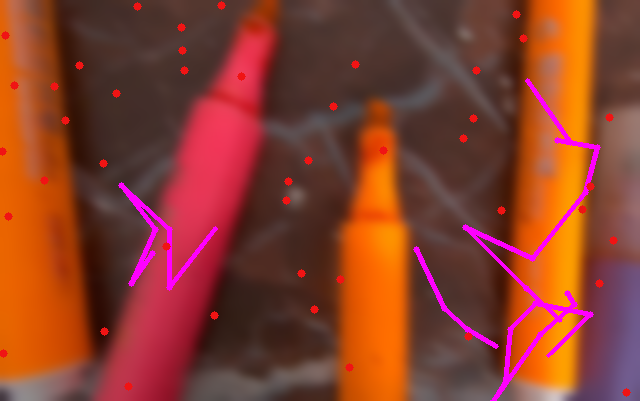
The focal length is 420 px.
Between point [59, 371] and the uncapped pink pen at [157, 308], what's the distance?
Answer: Roughly 2.1 centimetres.
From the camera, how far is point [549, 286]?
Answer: Roughly 8.8 centimetres.
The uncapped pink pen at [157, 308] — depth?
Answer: Roughly 8.7 centimetres.
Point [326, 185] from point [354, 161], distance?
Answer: Roughly 0.9 centimetres.
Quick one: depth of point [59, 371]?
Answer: Roughly 8.6 centimetres.
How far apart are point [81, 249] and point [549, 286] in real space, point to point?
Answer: Roughly 10.4 centimetres.
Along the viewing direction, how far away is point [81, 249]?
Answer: Roughly 10.0 centimetres.
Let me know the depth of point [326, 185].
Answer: Roughly 10.2 centimetres.
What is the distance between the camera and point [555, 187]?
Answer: Roughly 9.0 centimetres.
